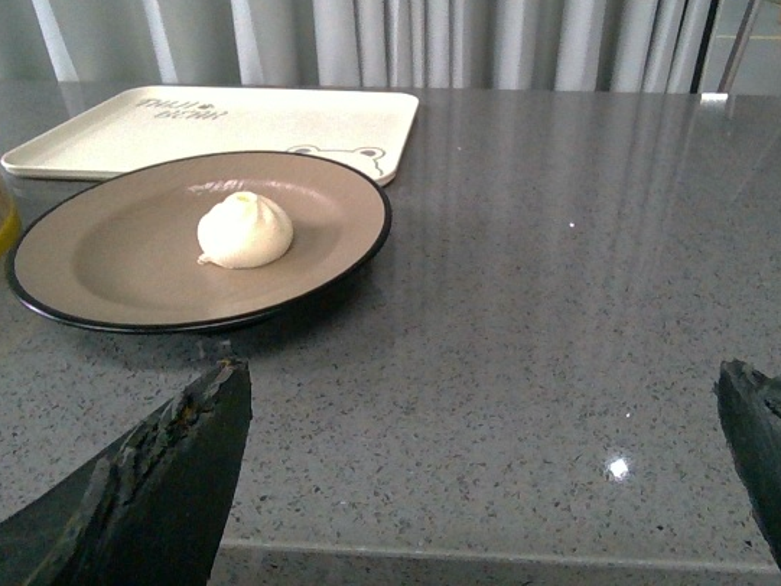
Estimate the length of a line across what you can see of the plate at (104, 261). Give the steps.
Physical size ≈ 21.4 cm
Opposite edges: (8, 282), (389, 206)
Apparent size = √((389 - 8)² + (282 - 206)²) = 389 px
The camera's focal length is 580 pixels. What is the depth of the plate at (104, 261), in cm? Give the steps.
Depth = focal length · physical size / apparent size = 580 · 21.4 / 389 = 31.9 cm
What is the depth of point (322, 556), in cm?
22.2
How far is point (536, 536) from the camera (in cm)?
22.7
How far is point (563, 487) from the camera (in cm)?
24.7
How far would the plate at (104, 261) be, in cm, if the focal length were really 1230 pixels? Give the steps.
Depth = focal length · physical size / apparent size = 1230 · 21.4 / 389 = 67.7 cm
